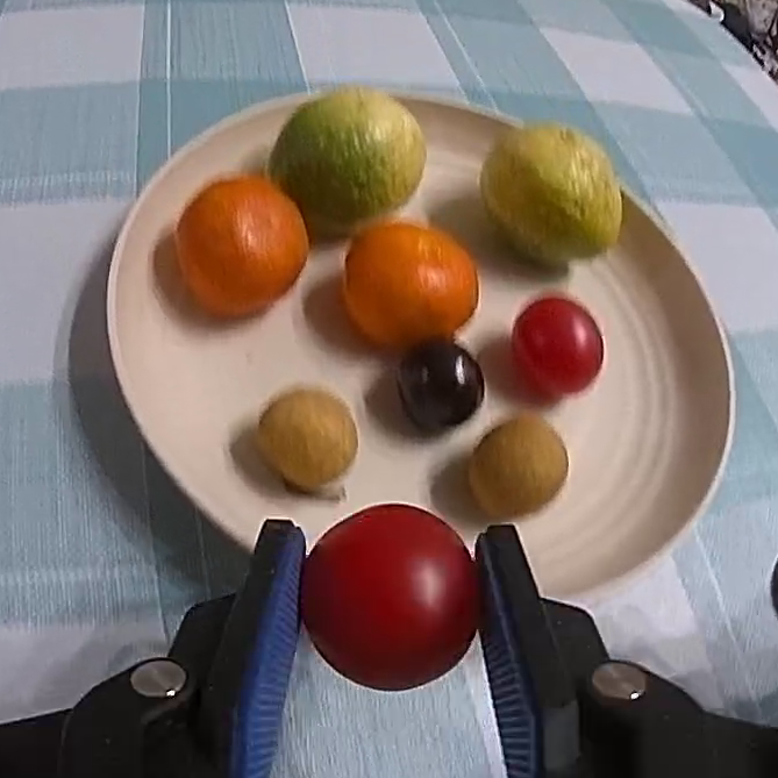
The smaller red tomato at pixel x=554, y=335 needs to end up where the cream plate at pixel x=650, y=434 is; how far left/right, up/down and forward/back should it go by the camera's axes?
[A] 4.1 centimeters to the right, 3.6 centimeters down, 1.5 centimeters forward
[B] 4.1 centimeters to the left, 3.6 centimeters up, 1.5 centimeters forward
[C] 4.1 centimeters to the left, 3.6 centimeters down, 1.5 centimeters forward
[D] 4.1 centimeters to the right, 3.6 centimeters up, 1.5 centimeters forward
A
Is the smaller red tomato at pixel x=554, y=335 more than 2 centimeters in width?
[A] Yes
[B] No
A
